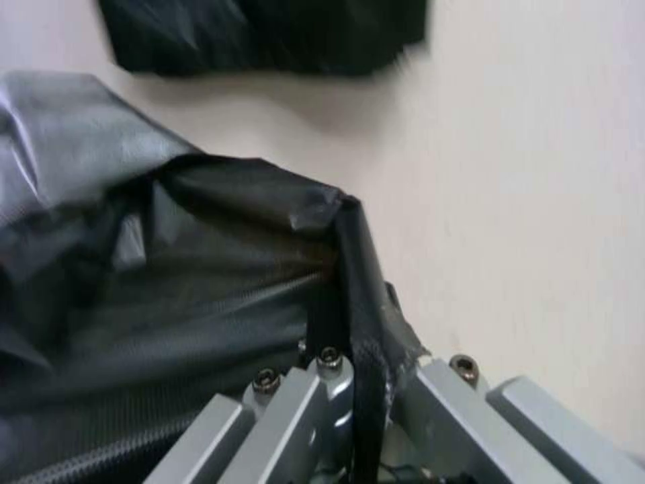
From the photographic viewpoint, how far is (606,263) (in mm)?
342

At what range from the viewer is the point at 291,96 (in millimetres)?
365

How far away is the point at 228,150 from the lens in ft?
1.342

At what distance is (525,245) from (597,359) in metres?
0.147

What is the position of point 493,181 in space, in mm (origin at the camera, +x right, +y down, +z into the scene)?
(179, -49, 343)

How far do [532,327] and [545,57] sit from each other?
0.755 ft

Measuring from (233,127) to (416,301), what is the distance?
0.922 feet

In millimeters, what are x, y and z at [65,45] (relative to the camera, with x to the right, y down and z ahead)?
(-330, -190, 413)

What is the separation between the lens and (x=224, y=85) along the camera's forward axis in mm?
380

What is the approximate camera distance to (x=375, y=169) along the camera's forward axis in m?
0.371

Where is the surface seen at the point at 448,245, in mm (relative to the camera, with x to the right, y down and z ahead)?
(146, 2, 382)

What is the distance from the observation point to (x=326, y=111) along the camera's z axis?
0.362 meters

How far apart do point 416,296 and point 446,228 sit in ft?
0.262

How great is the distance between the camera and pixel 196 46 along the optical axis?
33.1cm

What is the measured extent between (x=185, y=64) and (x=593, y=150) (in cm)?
41.1

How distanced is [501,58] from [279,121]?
0.757 feet

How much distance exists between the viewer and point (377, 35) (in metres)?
0.268

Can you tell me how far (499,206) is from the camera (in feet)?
1.150
